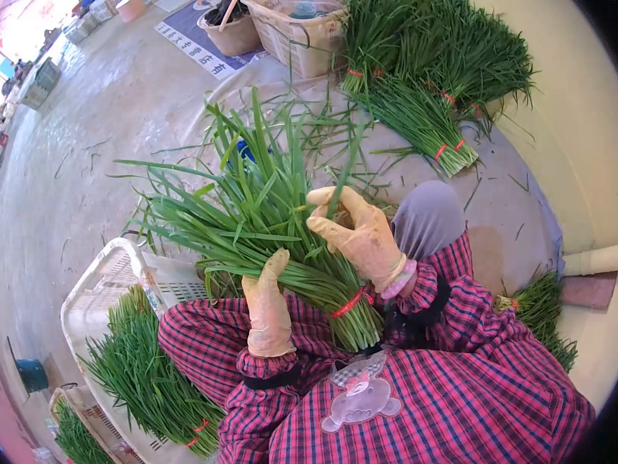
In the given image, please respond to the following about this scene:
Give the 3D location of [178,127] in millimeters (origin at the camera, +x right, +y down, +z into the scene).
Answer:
(-569, -467, 866)

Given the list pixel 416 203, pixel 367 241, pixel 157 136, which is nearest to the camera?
pixel 367 241

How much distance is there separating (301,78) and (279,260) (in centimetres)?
92.6

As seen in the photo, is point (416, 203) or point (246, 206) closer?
point (246, 206)

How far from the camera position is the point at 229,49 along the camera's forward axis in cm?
90.1

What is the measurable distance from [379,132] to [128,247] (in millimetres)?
864

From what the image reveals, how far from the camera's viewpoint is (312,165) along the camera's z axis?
776 mm

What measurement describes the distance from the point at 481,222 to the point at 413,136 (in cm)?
42.3

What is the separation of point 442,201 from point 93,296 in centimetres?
89.6

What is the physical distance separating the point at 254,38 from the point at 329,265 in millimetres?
1139

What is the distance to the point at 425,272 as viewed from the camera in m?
0.27

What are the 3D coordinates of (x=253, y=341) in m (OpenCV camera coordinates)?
(-0.067, 0.138, 0.272)

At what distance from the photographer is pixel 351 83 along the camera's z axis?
81.8 cm

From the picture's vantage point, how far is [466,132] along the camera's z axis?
0.81 metres

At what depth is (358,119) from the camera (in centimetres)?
81.4

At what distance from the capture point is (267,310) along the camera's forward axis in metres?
0.27

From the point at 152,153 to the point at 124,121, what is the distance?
15.42 inches

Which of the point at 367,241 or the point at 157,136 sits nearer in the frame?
the point at 367,241

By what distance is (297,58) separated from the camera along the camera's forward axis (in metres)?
0.74

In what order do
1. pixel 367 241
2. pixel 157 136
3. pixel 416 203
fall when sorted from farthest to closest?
pixel 157 136
pixel 416 203
pixel 367 241

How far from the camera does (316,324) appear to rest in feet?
1.40

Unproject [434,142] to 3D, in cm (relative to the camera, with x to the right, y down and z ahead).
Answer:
(46.4, -31.8, 74.0)

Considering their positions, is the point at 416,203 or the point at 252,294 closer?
the point at 252,294
